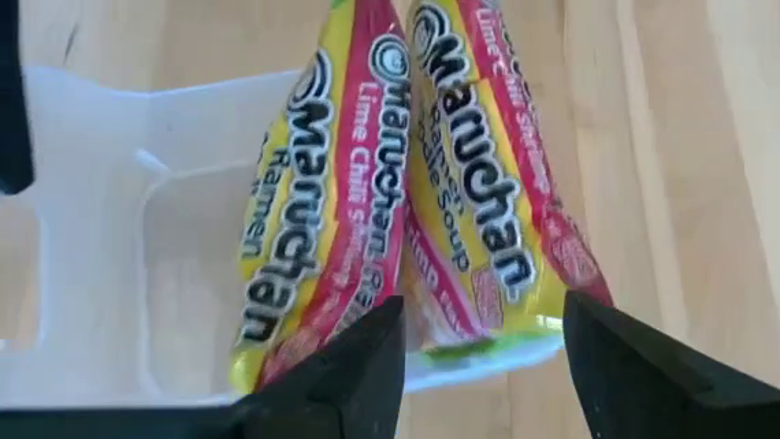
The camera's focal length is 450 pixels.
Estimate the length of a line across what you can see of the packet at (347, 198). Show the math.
True span ~ 4.6 cm
Edges: (253, 191), (403, 203)
Span in pixels = sqrt((403 - 253)**2 + (203 - 191)**2) = 150 px
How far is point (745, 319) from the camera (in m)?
0.224
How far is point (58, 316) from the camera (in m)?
0.213
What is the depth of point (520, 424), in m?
0.208
